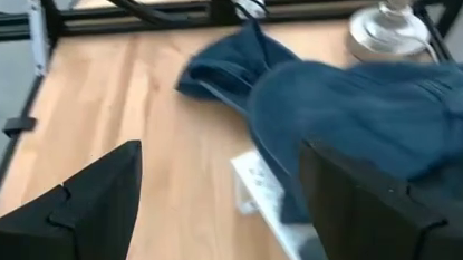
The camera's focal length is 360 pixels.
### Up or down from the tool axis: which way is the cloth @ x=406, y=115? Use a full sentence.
To aim directly at the cloth @ x=406, y=115, the end effector must shift, in its own frame, down.

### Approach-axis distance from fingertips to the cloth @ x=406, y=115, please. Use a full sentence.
The remaining forward travel before the fingers are even with the cloth @ x=406, y=115 is 0.174 m.

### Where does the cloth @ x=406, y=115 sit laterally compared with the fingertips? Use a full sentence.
For the fingers to line up with the cloth @ x=406, y=115, the hand should shift 0.175 m to the right.

